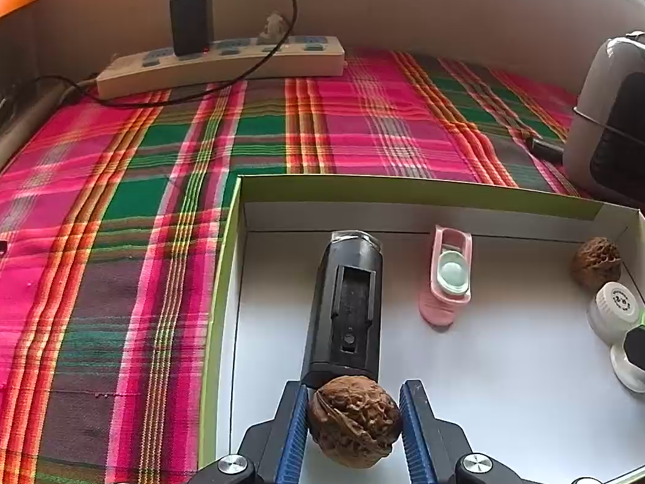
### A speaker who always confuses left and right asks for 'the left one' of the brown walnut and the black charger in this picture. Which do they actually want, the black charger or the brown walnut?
the brown walnut

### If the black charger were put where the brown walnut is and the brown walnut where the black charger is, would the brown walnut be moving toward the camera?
no

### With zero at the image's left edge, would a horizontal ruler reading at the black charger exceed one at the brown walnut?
no

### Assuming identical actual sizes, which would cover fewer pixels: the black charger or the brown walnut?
the black charger

